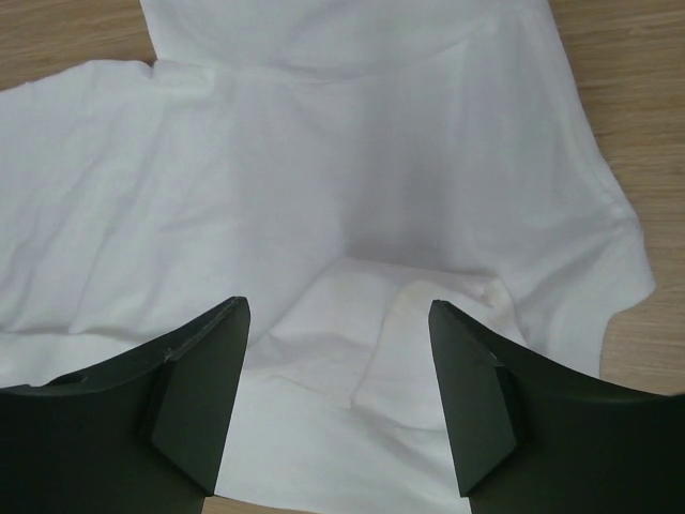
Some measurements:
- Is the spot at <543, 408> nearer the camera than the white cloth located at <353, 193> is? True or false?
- true
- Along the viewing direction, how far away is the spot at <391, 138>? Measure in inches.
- approximately 9.6 in
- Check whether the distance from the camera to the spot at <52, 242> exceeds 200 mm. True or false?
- true
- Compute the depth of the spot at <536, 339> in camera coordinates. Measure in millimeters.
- approximately 236 mm
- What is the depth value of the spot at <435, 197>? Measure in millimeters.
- approximately 240 mm
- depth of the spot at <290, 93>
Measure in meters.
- approximately 0.257 m
